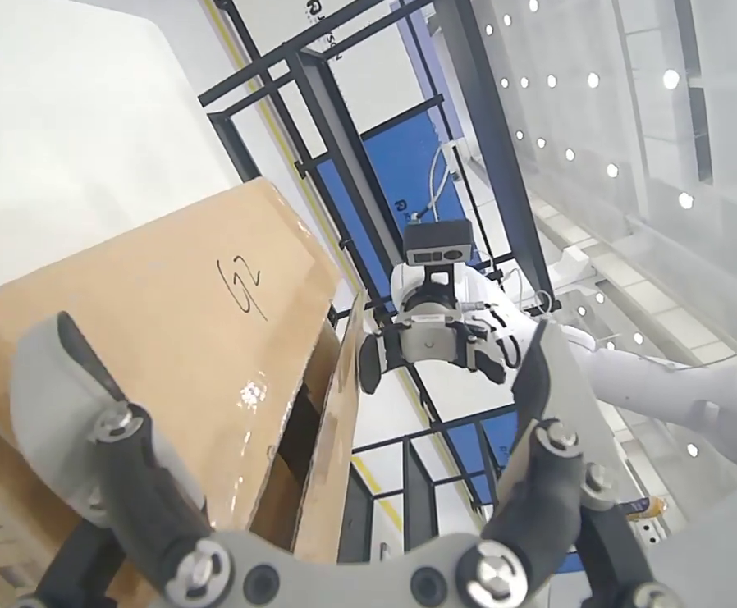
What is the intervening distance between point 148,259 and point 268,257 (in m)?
0.12

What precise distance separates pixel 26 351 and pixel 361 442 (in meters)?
2.43

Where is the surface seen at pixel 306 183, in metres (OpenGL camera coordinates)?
(-0.506, 0.984, -3.192)

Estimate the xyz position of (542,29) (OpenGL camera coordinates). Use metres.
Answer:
(2.156, 3.407, -4.846)

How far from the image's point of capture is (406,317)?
1.367 feet

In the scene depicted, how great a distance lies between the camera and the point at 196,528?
66mm

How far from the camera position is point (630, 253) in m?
5.19

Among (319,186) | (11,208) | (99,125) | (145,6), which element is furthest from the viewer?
(319,186)

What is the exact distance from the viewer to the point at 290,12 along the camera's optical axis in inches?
97.55

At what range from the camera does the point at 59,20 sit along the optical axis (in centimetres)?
38.1

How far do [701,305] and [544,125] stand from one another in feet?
9.76

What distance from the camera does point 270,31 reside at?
254.5 centimetres

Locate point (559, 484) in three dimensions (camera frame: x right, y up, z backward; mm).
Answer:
(35, -33, -73)

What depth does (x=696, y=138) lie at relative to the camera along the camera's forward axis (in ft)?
13.42

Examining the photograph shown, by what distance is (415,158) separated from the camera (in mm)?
2880

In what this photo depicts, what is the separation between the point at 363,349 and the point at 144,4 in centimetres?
224.6

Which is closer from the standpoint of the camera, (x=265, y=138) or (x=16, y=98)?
(x=16, y=98)

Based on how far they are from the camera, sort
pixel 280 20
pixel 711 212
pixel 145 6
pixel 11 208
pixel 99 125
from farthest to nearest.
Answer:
pixel 711 212 > pixel 280 20 > pixel 145 6 > pixel 99 125 > pixel 11 208

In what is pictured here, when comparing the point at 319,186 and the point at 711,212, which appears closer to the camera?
the point at 319,186

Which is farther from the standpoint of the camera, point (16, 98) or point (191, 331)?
point (16, 98)

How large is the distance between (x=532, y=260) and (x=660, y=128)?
4613 millimetres

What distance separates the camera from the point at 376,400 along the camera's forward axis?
284.6 centimetres

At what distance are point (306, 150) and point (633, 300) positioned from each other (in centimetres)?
446.2
